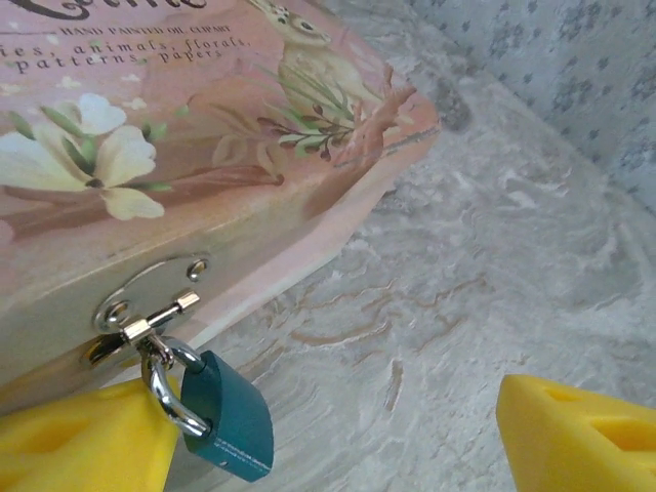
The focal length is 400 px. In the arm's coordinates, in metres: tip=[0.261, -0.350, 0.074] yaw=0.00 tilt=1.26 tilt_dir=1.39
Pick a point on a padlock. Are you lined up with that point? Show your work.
Padlock: pixel (234, 420)
Going straight down, the gripper lands at: (249, 459)
Error right in the image ≈ -0.022 m
Error up in the image ≈ -0.009 m, after correcting for the viewing angle (in raw pixels, the point is above the landing spot)
Image right, in the arm's axes = (cos(yaw), sin(yaw)) = (cos(0.00), sin(0.00)) = (1.000, 0.000)
Image up, in the arm's axes = (-sin(yaw), cos(yaw)) = (0.000, 1.000)
Move = error right × image right + error up × image up = -0.022 × (1.000, 0.000) + (-0.009) × (0.000, 1.000) = (-0.022, -0.009) m
New position = tip + move = (0.261, -0.350) + (-0.022, -0.009) = (0.239, -0.359) m
Distance to move = √((-0.022)² + (-0.009)²) = 0.024 m
Lined up (within 0.02 m)? 0.024 ≥ 0.02, so no
